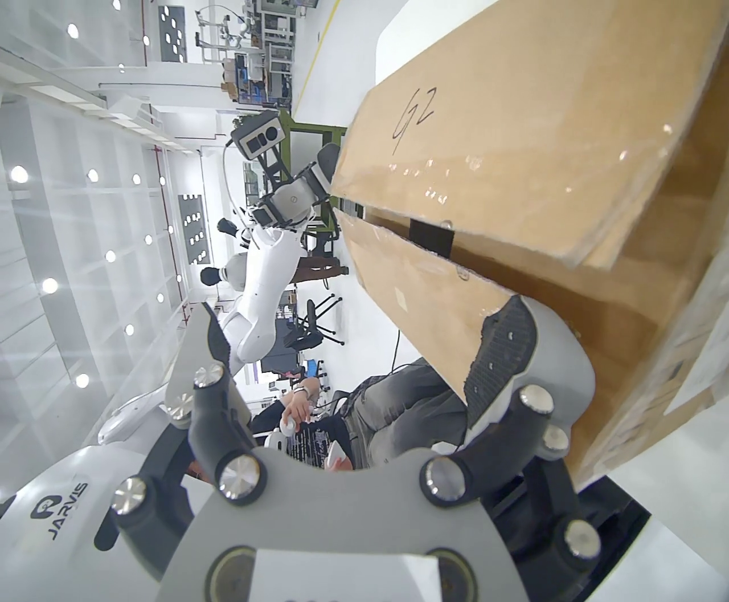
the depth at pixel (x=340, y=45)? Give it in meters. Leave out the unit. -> 2.821
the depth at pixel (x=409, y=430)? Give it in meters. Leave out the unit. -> 0.834
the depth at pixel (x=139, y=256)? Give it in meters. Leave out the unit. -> 5.658
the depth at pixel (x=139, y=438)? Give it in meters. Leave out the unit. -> 0.475
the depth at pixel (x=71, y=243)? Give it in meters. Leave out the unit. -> 4.157
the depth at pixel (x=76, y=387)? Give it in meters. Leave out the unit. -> 4.104
